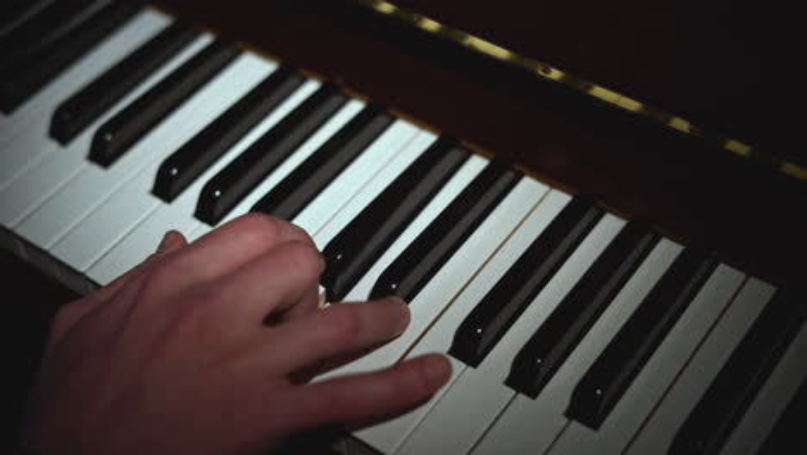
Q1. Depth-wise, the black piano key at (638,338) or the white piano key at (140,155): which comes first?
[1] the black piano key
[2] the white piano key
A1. 1

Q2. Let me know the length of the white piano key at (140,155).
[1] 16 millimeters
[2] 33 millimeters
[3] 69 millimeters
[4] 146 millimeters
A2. 4

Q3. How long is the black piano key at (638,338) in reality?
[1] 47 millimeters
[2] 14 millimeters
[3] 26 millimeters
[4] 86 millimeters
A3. 4

